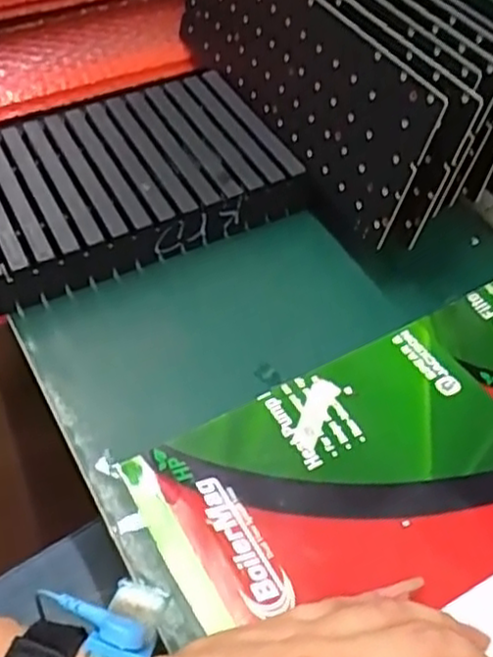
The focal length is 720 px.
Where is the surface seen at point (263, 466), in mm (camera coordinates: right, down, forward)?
(8, 69, 362)

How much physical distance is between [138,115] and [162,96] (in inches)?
0.92

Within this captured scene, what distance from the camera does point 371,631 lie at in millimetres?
274

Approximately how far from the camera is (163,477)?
0.357m

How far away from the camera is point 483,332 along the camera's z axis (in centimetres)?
42.1

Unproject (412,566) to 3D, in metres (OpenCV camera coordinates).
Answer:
(0.075, 0.107, 0.324)

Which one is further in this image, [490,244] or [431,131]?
[490,244]

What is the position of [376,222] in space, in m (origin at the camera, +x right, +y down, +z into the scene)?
(0.076, -0.062, 0.421)

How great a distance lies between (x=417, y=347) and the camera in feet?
1.354

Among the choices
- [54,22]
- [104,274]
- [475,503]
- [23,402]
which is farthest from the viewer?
[23,402]

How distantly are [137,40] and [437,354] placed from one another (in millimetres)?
366

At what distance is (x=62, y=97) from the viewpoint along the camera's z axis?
567 mm

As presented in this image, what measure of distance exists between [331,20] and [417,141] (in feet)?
0.361

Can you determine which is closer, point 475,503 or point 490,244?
point 475,503

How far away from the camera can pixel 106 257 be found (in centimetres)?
43.5

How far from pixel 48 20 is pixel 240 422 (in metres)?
0.401

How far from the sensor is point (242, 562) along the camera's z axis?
330 millimetres

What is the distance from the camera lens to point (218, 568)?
326 millimetres

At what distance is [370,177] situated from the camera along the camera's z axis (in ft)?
1.389

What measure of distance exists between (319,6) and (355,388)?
23.5cm

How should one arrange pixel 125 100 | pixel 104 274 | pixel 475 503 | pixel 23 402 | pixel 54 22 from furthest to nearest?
1. pixel 23 402
2. pixel 54 22
3. pixel 125 100
4. pixel 104 274
5. pixel 475 503

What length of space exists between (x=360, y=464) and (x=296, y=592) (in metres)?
0.075

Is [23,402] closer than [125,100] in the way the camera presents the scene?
No
